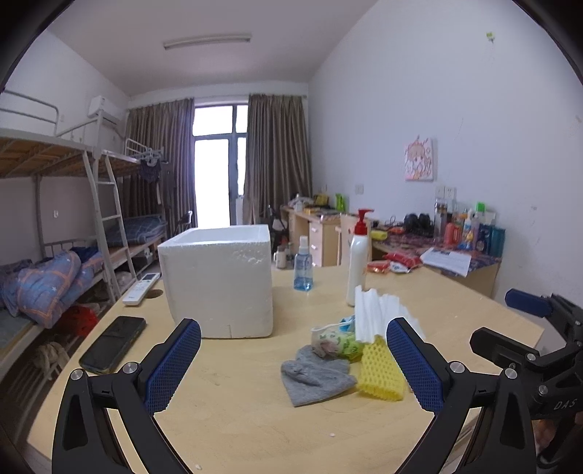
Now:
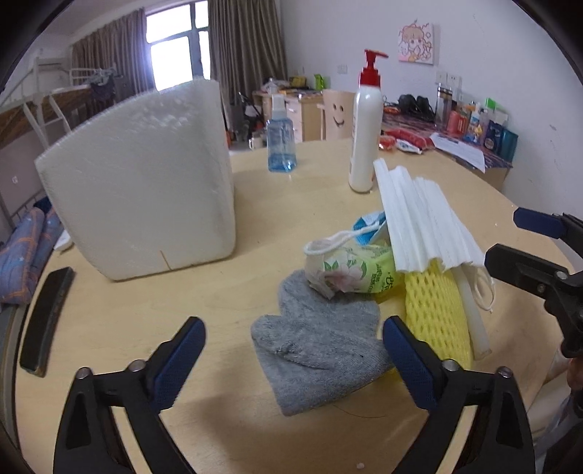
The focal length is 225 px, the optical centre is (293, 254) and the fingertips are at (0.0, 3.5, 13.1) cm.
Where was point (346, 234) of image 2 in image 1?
[332, 324]
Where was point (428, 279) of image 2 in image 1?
[376, 347]
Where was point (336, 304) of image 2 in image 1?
[326, 361]
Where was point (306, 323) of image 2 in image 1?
[309, 364]
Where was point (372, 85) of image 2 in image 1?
[362, 234]
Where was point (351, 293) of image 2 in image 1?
[334, 353]
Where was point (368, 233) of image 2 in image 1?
[346, 325]
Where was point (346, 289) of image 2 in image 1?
[330, 350]
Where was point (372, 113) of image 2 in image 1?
[361, 254]
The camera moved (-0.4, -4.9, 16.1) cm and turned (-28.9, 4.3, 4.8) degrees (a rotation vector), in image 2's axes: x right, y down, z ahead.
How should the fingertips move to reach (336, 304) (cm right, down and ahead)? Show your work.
Match in image 1: (326, 361)
Lens distortion: too large to triangulate
Depth by eye ≈ 16.2 cm
Right of the camera ≈ 3.2 cm
Down from the camera ≈ 3.8 cm
Offset = (right, down, depth) - fingertips = (3.2, 3.8, 16.2) - (0.0, 3.5, 13.1) = (3.2, 0.3, 3.1) cm
Between the fingers? no
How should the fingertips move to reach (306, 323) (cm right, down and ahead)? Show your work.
Match in image 1: (309, 364)
Lens distortion: too large to triangulate
Depth by eye ≈ 13.9 cm
Right of the camera = (x - centre x) × depth / focal length = (306 - 293) × 13.9 / 225 = 0.8 cm
Down from the camera = (y - centre y) × depth / focal length = (323 - 254) × 13.9 / 225 = 4.3 cm
Offset = (right, down, depth) - fingertips = (0.8, 4.3, 13.9) - (0.0, 3.5, 13.1) = (0.8, 0.8, 0.8) cm
Between the fingers? maybe
